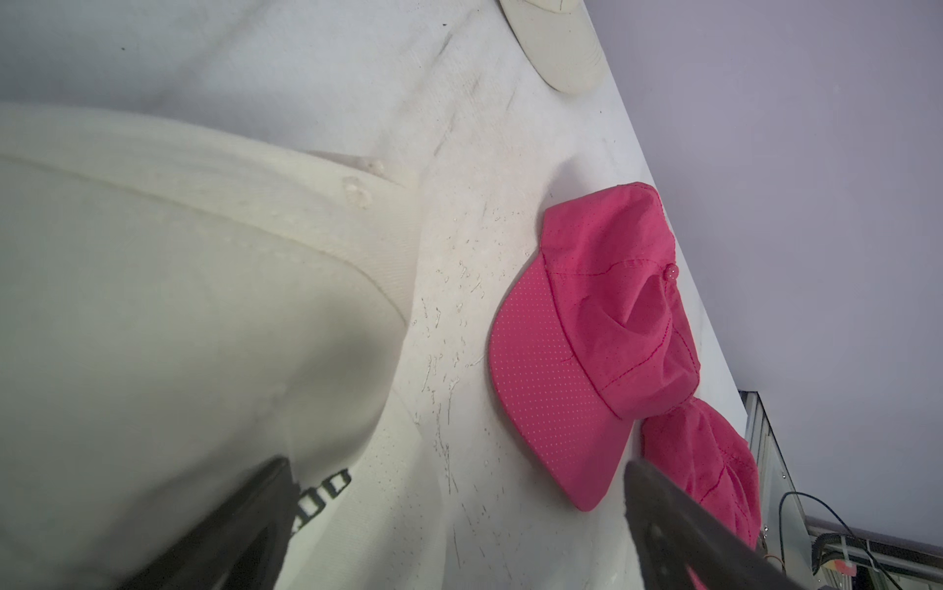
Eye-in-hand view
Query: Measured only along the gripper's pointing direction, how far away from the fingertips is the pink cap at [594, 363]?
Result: ~13.4 cm
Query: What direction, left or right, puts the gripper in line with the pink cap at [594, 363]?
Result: right
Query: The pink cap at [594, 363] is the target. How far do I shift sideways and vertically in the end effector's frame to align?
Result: 9.7 cm to the right; 6.9 cm down
